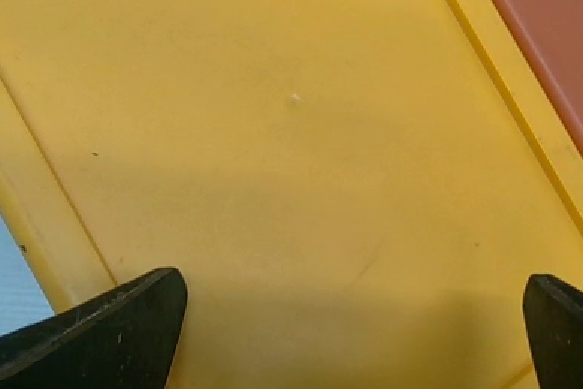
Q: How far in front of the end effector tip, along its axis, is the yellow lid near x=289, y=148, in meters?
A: 0.040 m
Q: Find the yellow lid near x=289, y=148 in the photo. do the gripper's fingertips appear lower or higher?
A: lower
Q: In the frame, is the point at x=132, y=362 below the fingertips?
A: yes
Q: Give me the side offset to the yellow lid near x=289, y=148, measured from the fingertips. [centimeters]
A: left 1.9 cm
